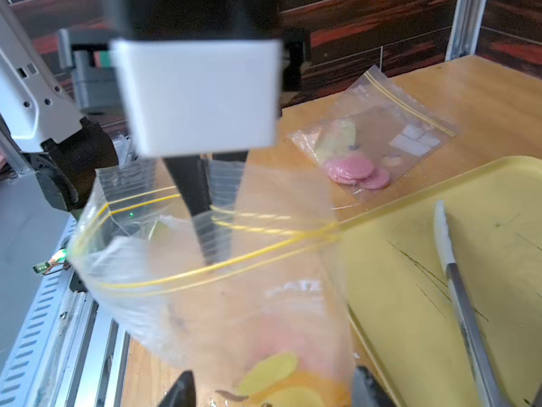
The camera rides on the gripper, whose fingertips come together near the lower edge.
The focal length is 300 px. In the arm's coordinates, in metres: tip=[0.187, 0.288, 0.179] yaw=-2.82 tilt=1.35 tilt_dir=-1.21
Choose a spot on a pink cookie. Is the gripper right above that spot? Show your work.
Pink cookie: at (377, 180)
Going straight down, the gripper lands: below the image
Error right in the image ≈ 0.124 m
Error up in the image ≈ 0.305 m
Image right, in the arm's axes = (cos(yaw), sin(yaw)) = (cos(-2.82), sin(-2.82)) = (-0.949, -0.316)
Image up, in the arm's axes = (-sin(yaw), cos(yaw)) = (0.316, -0.949)
Move = error right × image right + error up × image up = 0.124 × (-0.949, -0.316) + 0.305 × (0.316, -0.949) = (-0.021, -0.329) m
Goal = tip + move = (0.187, 0.288) + (-0.021, -0.329) = (0.166, -0.041) m
Distance to move = √((-0.021)² + (-0.329)²) = 0.330 m
Lined up (within 0.02 m)? 0.330 ≥ 0.02, so no
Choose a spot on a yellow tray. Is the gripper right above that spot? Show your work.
Yellow tray: at (530, 220)
Going straight down, the gripper lands: below the image
Error right in the image ≈ 0.257 m
Error up in the image ≈ 0.206 m
Image right, in the arm's axes = (cos(yaw), sin(yaw)) = (cos(-2.82), sin(-2.82)) = (-0.949, -0.316)
Image up, in the arm's axes = (-sin(yaw), cos(yaw)) = (0.316, -0.949)
Move = error right × image right + error up × image up = 0.257 × (-0.949, -0.316) + 0.206 × (0.316, -0.949) = (-0.179, -0.277) m
Goal = tip + move = (0.187, 0.288) + (-0.179, -0.277) = (0.008, 0.011) m
Distance to move = √((-0.179)² + (-0.277)²) = 0.330 m
Lined up (within 0.02 m)? 0.330 ≥ 0.02, so no
